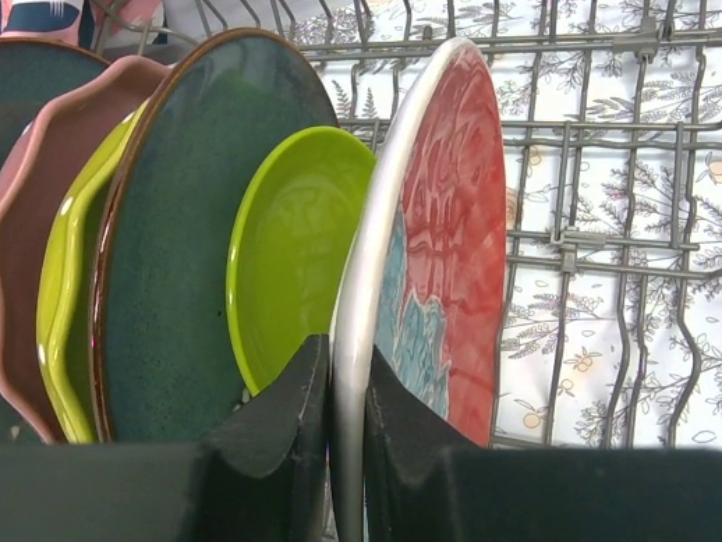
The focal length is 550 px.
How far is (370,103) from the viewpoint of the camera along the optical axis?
1.220 ft

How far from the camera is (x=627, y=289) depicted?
0.301 metres

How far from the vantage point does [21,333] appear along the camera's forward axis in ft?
0.607

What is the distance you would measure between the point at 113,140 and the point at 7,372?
0.089 m

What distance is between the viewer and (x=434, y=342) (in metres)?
0.213

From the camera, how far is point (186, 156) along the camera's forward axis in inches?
7.03

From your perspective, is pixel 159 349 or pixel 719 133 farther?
pixel 719 133

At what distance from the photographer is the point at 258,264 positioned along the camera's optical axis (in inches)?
8.85

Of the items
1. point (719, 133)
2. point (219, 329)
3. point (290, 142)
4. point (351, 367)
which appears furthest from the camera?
point (719, 133)

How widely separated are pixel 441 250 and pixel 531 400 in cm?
13.9

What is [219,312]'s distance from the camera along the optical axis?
207 mm

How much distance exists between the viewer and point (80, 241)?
0.551ft

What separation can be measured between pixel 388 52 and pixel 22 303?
10.96 inches

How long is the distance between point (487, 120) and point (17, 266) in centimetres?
18.0

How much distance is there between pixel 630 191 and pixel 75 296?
280mm

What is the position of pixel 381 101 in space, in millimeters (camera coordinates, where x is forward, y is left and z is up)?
(370, -13, 114)

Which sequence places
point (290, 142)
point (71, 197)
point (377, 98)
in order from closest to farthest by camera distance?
point (71, 197)
point (290, 142)
point (377, 98)

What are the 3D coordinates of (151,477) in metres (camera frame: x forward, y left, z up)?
(0.033, 0.013, -0.013)

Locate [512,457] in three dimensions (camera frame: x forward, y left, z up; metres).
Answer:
(0.033, -0.009, -0.012)

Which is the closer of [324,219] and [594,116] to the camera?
[324,219]

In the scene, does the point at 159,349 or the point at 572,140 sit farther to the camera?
the point at 572,140

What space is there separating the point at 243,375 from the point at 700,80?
0.296 m

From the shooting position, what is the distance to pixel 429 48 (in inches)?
14.48
